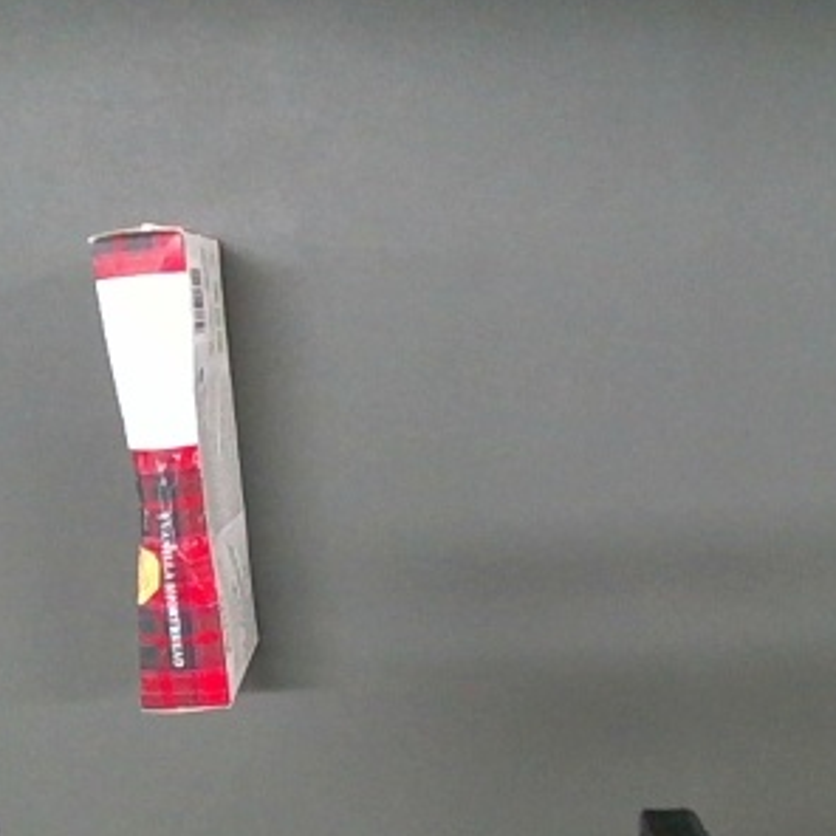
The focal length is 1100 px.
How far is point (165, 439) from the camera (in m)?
0.46
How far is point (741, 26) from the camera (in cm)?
51.0
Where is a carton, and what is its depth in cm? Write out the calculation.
Pixel: (184, 473)
Endpoints: (151, 224), (205, 709)
Size in pixels = √((205 − 151)² + (709 − 224)²) = 488 px
Real size ≈ 21.5 cm
Distance from the camera = focal length × real size ÷ size in pixels = 1100 × 21.5 ÷ 488 = 48.5 cm
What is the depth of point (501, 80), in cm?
51.6
